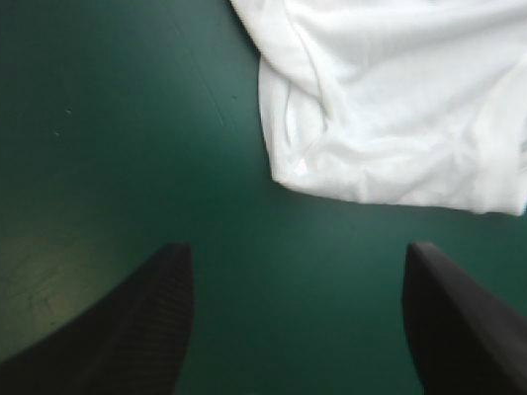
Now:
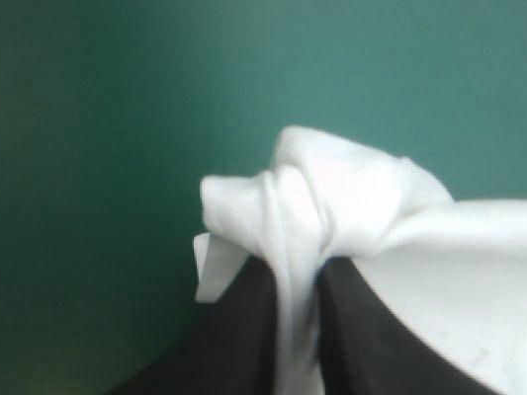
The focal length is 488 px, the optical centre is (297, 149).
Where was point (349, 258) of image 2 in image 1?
on the gripper
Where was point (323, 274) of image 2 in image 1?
on the gripper
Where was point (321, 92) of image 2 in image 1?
out of view
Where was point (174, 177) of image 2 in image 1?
out of view
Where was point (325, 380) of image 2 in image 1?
on the gripper
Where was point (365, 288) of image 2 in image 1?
on the gripper
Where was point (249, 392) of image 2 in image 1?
on the gripper
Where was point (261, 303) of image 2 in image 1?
on the gripper
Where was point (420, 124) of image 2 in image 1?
out of view
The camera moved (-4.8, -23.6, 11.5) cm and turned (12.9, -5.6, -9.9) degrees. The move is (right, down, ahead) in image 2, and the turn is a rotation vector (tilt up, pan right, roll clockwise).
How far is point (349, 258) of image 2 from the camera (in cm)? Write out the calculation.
Same point in image 1: it moves with the camera, so can't triangulate
Depth by eye ≈ 10.8 cm
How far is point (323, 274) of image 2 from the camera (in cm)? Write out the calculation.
Same point in image 1: it moves with the camera, so can't triangulate
Depth by eye ≈ 10.0 cm
